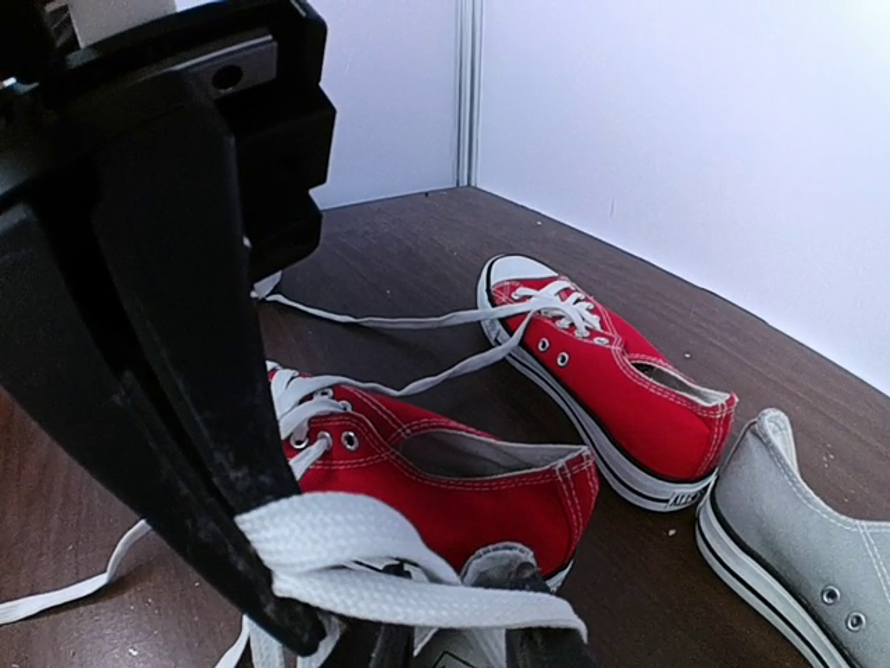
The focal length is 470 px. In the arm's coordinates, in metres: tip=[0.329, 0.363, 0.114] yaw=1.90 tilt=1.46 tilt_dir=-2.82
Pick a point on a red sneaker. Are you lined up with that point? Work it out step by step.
Red sneaker: at (657, 427)
Spot straight below the gripper: below the picture
Offset right in the picture ≈ 0.099 m
Offset up in the picture ≈ 0.108 m
Picture right, in the arm's axes = (cos(yaw), sin(yaw)) = (cos(1.90), sin(1.90)) = (-0.323, 0.946)
Picture up, in the arm's axes = (-sin(yaw), cos(yaw)) = (-0.946, -0.323)
Move = offset right * picture right + offset up * picture up = 0.099 * (-0.323, 0.946) + 0.108 * (-0.946, -0.323) = (-0.134, 0.059) m
Target = tip + move = (0.329, 0.363) + (-0.134, 0.059) = (0.195, 0.422) m
Length of the move = sqrt((-0.134)^2 + 0.059^2) = 0.146 m
Lined up (within 0.02 m)? 0.146 >= 0.02, so no
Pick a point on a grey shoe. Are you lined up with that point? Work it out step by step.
Grey shoe: at (808, 564)
Spot straight below the gripper: below the picture
Offset right in the picture ≈ 0.149 m
Offset up in the picture ≈ 0.021 m
Picture right, in the arm's axes = (cos(yaw), sin(yaw)) = (cos(1.90), sin(1.90)) = (-0.323, 0.946)
Picture up, in the arm's axes = (-sin(yaw), cos(yaw)) = (-0.946, -0.323)
Move = offset right * picture right + offset up * picture up = 0.149 * (-0.323, 0.946) + 0.021 * (-0.946, -0.323) = (-0.068, 0.134) m
Target = tip + move = (0.329, 0.363) + (-0.068, 0.134) = (0.261, 0.497) m
Length of the move = sqrt((-0.068)^2 + 0.134^2) = 0.150 m
Lined up (within 0.02 m)? 0.150 >= 0.02, so no
